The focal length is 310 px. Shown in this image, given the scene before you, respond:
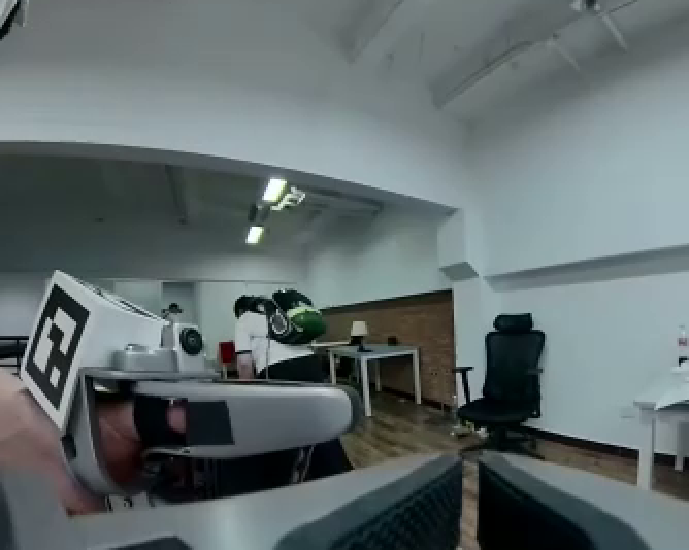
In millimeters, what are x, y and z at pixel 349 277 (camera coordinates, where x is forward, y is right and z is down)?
(5651, 84, 35)

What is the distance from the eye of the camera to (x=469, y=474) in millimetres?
1800

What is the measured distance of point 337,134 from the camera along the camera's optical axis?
2.420 m

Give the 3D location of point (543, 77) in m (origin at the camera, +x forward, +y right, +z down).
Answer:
(2.118, 1.553, -1.800)

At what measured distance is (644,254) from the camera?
143.6 cm

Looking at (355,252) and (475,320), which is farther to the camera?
(355,252)

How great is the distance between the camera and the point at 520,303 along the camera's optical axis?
95.42 inches

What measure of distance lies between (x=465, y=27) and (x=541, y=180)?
4.608ft

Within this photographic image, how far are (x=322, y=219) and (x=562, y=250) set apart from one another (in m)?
5.234

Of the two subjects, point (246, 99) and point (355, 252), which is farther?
point (355, 252)

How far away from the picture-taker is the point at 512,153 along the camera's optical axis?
2429mm

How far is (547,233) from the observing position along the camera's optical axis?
2061mm

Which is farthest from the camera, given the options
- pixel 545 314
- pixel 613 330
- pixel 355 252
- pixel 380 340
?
pixel 355 252

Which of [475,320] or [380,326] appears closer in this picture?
[475,320]

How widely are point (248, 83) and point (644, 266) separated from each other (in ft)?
9.998

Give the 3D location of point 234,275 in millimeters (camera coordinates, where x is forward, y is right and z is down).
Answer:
(6635, -2220, -16)

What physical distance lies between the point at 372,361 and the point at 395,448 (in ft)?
8.148

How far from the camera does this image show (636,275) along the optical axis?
148.3cm

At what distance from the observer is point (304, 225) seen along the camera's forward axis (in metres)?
7.214

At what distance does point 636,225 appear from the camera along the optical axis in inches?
55.21

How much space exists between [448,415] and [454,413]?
0.121 metres

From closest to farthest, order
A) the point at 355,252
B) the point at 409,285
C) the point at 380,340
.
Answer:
1. the point at 409,285
2. the point at 380,340
3. the point at 355,252

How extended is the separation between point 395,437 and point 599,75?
11.896 ft
